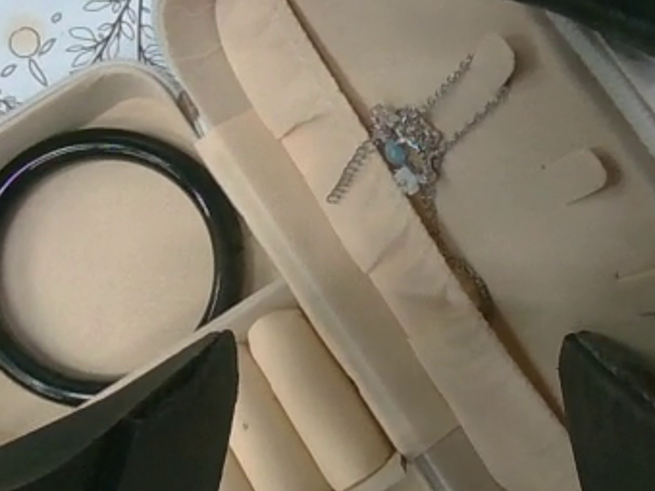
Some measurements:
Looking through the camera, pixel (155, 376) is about 0.12 meters away.
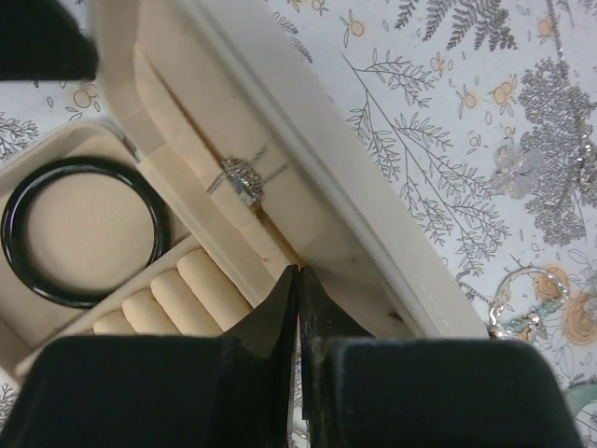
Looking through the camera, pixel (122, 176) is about 0.19 meters away.
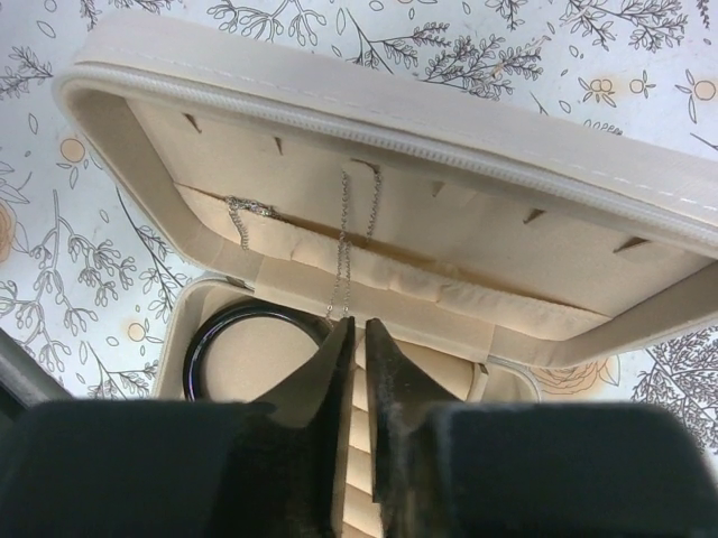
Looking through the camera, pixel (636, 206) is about 0.08 meters away.
